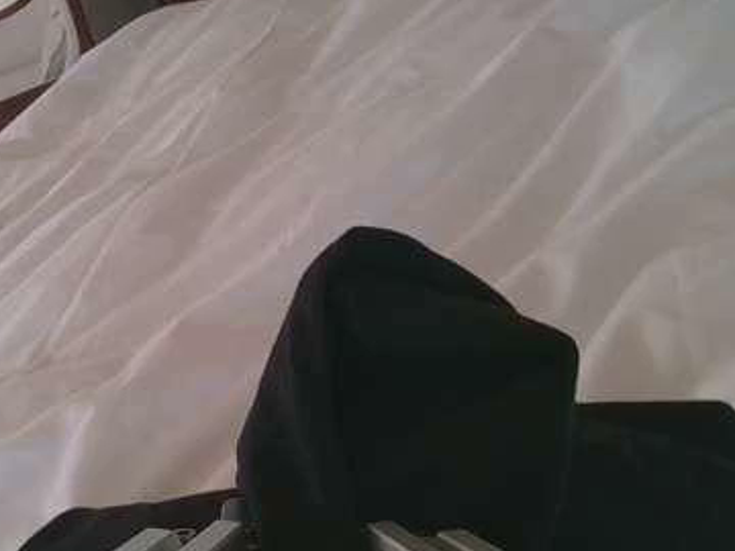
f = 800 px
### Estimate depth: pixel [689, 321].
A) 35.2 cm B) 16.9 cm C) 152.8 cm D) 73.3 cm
A) 35.2 cm

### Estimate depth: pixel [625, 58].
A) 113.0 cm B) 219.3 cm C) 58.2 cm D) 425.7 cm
C) 58.2 cm

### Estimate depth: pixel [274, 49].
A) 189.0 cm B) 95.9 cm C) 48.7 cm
B) 95.9 cm

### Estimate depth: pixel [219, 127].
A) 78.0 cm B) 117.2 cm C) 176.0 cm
A) 78.0 cm

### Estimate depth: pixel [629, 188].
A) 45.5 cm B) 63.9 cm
A) 45.5 cm

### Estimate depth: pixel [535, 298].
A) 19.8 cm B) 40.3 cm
B) 40.3 cm

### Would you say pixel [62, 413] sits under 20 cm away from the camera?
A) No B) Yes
A) No

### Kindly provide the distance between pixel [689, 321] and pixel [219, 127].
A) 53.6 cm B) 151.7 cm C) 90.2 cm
A) 53.6 cm

